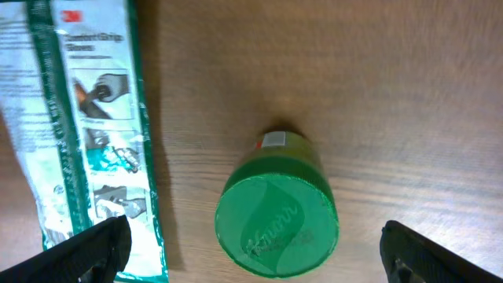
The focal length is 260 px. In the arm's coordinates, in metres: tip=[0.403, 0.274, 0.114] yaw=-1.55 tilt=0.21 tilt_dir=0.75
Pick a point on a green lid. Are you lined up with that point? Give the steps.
Green lid: pixel (277, 222)
Spot straight below the gripper: (259, 190)
Error right in the picture ≈ 0.009 m
Error up in the picture ≈ -0.017 m
Picture right, in the arm's axes = (cos(yaw), sin(yaw)) = (cos(-1.55), sin(-1.55)) = (0.021, -1.000)
Picture up, in the arm's axes = (-sin(yaw), cos(yaw)) = (1.000, 0.021)
Move = error right * picture right + error up * picture up = 0.009 * (0.021, -1.000) + (-0.017) * (1.000, 0.021) = (-0.017, -0.009) m
New position = tip + move = (0.403, 0.274) + (-0.017, -0.009) = (0.386, 0.265) m
Length of the move = sqrt((-0.017)^2 + (-0.009)^2) = 0.019 m
Lined up (within 0.02 m)? 0.019 < 0.02, so yes
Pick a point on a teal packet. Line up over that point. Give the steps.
Teal packet: pixel (72, 93)
Spot straight below the gripper: (259, 190)
Error right in the picture ≈ -0.161 m
Error up in the picture ≈ 0.041 m
Picture right, in the arm's axes = (cos(yaw), sin(yaw)) = (cos(-1.55), sin(-1.55)) = (0.021, -1.000)
Picture up, in the arm's axes = (-sin(yaw), cos(yaw)) = (1.000, 0.021)
Move = error right * picture right + error up * picture up = -0.161 * (0.021, -1.000) + 0.041 * (1.000, 0.021) = (0.038, 0.162) m
New position = tip + move = (0.403, 0.274) + (0.038, 0.162) = (0.441, 0.436) m
Length of the move = sqrt(0.038^2 + 0.162^2) = 0.166 m
Lined up before moving (within 0.02 m)? 0.166 >= 0.02, so no
